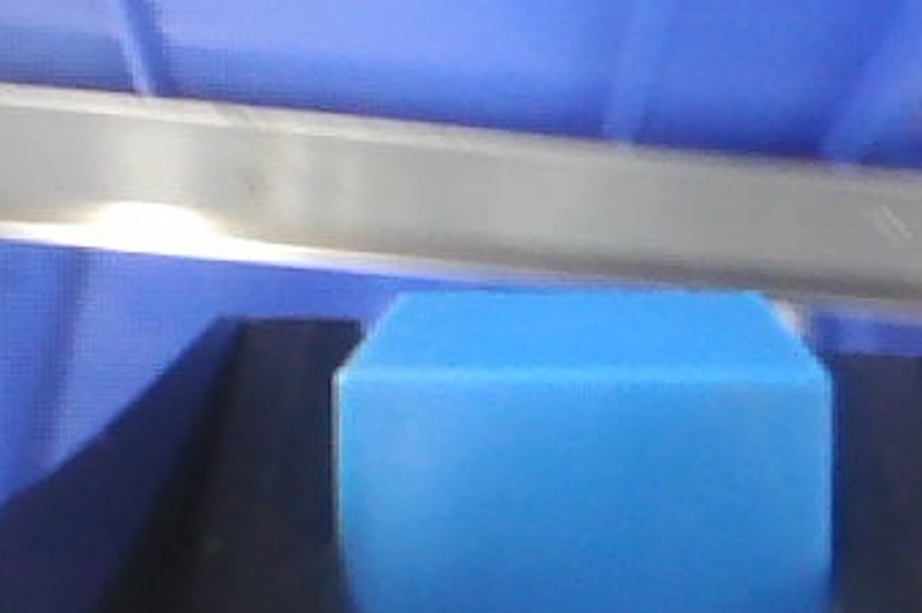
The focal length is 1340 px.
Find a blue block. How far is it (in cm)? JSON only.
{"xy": [584, 476], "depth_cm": 9.2}
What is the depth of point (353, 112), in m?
0.40
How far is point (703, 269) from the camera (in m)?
0.41
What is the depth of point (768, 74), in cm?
37.0
